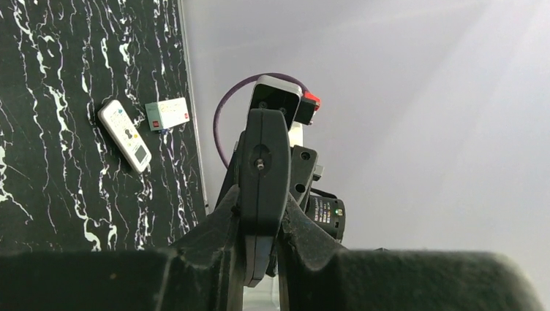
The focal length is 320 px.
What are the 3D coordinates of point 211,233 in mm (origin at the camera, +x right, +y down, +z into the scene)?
(-18, 22, 89)

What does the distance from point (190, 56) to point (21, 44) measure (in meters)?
0.525

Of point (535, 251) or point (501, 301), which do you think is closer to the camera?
point (501, 301)

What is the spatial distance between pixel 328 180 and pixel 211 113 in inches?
14.58

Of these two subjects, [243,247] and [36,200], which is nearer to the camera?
[243,247]

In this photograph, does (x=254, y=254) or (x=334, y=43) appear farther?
(x=334, y=43)

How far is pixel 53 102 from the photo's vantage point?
426 millimetres

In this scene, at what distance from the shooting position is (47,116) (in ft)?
1.357

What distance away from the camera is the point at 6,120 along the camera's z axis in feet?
1.186

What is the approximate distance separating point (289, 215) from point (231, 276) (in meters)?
0.035

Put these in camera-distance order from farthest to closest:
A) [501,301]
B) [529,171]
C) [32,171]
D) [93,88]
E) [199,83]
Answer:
[199,83] > [529,171] > [93,88] > [32,171] > [501,301]

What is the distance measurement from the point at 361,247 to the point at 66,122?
70.1 centimetres

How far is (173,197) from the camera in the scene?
0.695 meters

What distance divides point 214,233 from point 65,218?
0.440 m

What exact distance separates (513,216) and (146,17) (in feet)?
3.034

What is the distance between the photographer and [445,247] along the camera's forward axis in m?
0.770

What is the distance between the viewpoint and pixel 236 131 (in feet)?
2.857

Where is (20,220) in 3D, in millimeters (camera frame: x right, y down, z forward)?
(-306, 79, 367)

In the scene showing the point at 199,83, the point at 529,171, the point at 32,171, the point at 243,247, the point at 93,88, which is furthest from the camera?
the point at 199,83

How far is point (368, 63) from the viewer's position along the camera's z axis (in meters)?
0.769

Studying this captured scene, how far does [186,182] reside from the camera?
2.492ft

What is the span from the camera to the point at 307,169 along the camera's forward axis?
251 mm

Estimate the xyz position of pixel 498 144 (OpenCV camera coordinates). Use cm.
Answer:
(49.9, -2.4, 71.2)
